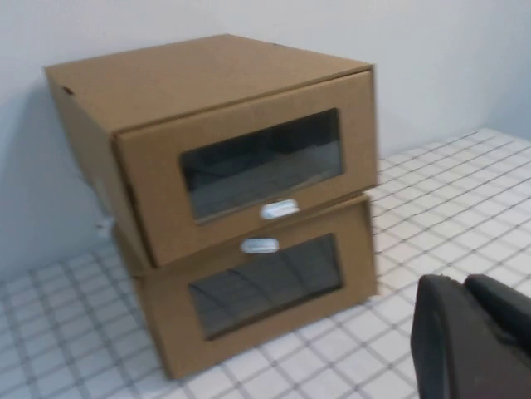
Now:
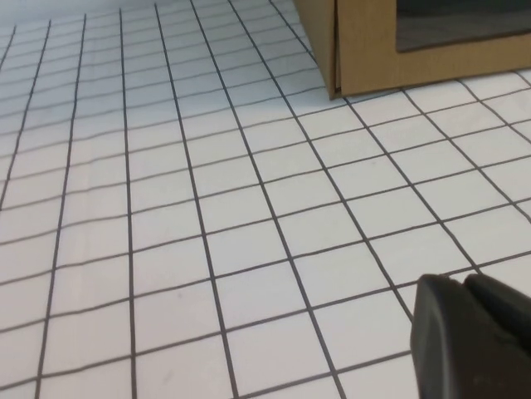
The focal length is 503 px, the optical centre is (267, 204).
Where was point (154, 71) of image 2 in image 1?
[10, 371]
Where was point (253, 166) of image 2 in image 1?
out of view
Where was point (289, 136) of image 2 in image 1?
out of view
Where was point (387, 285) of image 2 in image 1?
out of view
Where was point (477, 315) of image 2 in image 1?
on the gripper
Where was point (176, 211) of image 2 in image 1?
out of view
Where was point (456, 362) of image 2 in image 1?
on the gripper
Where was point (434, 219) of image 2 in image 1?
out of view
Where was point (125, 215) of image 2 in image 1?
out of view
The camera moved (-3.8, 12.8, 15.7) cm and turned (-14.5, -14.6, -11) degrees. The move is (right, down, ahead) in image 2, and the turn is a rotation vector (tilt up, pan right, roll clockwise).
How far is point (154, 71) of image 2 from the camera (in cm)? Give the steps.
In image 1: (10, 371)
Lens distortion: small
Corrected for the turn = (10, 371) rotated by (14.5, 14.6, 11) degrees = (150, 196)
Disparity in y = 196 - 71 = 125 px
Pixels from centre = 196 - 204 = -8 px
Depth = (focal length * move down - pixels from centre * move ahead) / disparity = (503 * 12.8 - (-8) * 15.7) / 125 = (6438.4 - (-125.6)) / 125 = 6564 / 125 = 52.5 cm
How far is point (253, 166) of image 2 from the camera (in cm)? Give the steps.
In image 1: out of view, so can't triangulate
Estimated depth: about 38.2 cm
